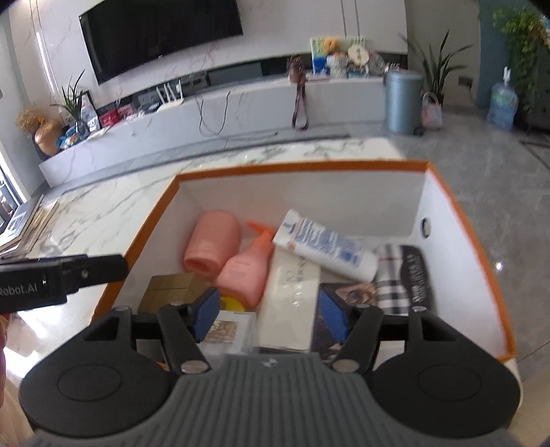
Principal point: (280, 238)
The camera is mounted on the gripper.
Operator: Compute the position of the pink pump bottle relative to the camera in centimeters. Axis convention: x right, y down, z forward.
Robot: [-2.6, 4.2, 26.5]
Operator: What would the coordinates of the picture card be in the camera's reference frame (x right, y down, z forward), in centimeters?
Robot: [8.3, 6.0, 24.6]
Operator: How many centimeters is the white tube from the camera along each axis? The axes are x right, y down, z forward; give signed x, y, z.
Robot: [5.6, 2.0, 25.8]
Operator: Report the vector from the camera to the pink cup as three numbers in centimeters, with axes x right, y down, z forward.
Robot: [-6.6, 1.5, 29.0]
